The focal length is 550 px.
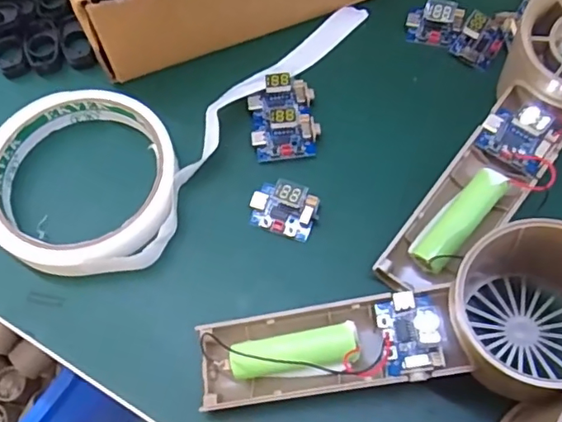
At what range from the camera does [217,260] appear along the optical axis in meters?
0.27

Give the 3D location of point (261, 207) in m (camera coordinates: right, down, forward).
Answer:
(-0.009, -0.002, 0.263)

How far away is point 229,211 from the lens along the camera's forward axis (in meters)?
0.27

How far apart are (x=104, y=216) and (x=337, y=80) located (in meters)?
0.14

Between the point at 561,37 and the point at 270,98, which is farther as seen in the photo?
the point at 270,98

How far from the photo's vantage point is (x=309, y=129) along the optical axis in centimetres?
27.7

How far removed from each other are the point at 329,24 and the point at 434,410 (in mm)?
208

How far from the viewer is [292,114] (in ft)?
0.90

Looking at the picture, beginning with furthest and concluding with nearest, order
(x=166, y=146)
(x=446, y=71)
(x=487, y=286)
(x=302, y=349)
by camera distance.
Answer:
1. (x=446, y=71)
2. (x=166, y=146)
3. (x=487, y=286)
4. (x=302, y=349)

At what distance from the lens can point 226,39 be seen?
0.30 m

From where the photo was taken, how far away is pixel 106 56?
0.28 m

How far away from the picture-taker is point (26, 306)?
0.25 metres

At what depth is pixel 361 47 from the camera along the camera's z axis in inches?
12.10

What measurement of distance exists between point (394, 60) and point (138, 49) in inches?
5.35

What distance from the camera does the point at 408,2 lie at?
1.030 ft

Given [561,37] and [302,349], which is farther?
[561,37]

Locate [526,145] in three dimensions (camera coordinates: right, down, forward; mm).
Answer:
(109, -29, 248)

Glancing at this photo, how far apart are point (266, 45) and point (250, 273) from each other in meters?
0.13

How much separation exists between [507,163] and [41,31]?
0.843ft

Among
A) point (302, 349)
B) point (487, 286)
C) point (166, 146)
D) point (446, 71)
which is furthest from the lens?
point (446, 71)

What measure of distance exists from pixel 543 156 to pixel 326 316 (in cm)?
11.7

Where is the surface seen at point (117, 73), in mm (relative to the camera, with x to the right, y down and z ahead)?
(-87, -73, 296)

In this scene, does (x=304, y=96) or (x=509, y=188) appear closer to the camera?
(x=509, y=188)
